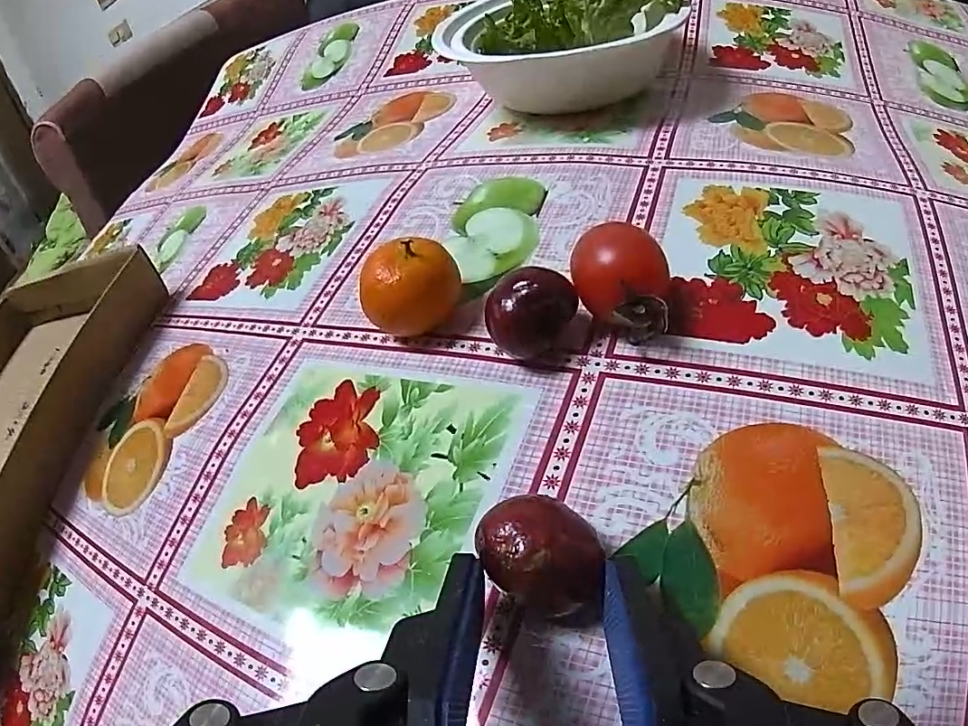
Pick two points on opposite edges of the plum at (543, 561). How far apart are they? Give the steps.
Actual span ≈ 2.3 cm
Edge pixels: (516, 599), (578, 514)
Apparent span = √((578 - 516)² + (599 - 514)²) = 105 px
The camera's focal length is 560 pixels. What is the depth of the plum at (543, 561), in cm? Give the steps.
Distance = focal length · actual span / apparent span = 560 · 2.3 / 105 = 12.3 cm
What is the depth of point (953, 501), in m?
0.12
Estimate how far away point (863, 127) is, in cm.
23.1
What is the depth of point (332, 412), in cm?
18.1
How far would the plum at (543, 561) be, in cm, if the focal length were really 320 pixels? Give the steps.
Distance = focal length · actual span / apparent span = 320 · 2.3 / 105 = 7.0 cm
